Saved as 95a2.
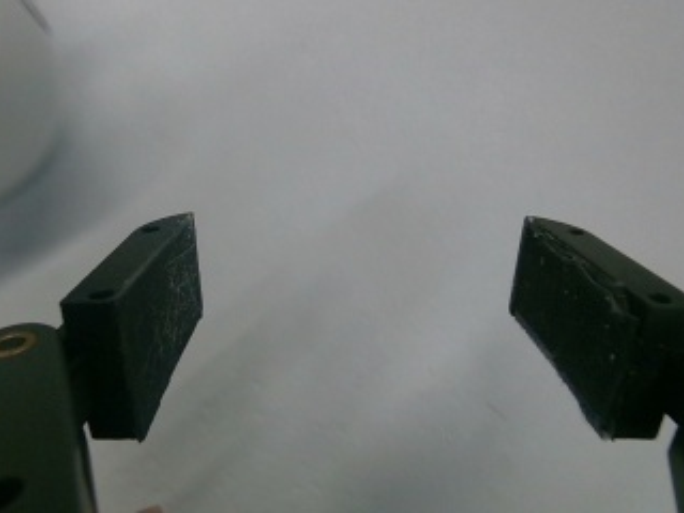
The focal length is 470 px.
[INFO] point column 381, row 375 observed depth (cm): 15
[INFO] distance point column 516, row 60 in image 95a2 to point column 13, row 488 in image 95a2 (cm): 21
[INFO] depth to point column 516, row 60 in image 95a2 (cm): 19
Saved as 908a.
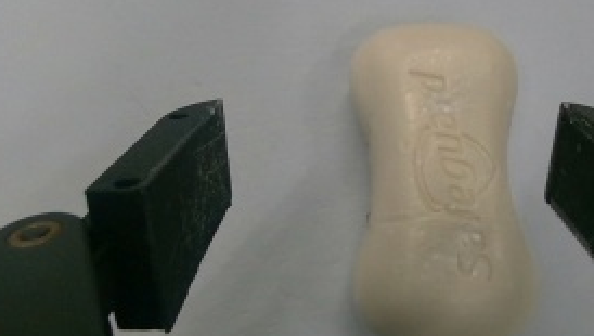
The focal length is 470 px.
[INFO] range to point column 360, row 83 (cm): 14
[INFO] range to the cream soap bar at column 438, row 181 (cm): 12
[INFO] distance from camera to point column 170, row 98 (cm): 16
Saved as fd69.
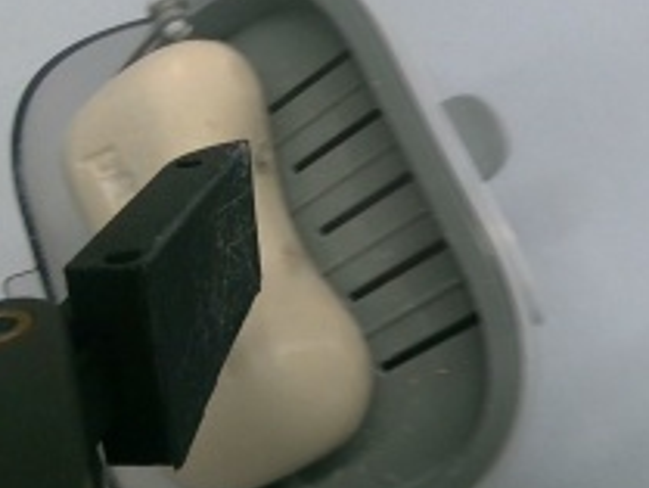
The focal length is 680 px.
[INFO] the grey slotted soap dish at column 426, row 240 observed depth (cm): 15
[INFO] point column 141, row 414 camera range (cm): 8
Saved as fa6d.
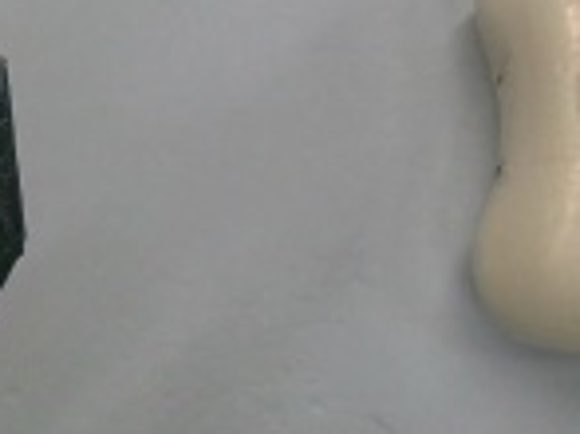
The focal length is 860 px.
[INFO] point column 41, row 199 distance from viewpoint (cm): 19
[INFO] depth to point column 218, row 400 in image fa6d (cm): 18
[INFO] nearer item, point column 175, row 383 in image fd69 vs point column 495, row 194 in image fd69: point column 175, row 383 in image fd69
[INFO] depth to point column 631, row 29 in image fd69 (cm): 19
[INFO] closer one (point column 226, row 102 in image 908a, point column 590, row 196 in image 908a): point column 590, row 196 in image 908a
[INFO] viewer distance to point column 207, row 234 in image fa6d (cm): 19
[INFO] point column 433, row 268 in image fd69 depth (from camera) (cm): 15
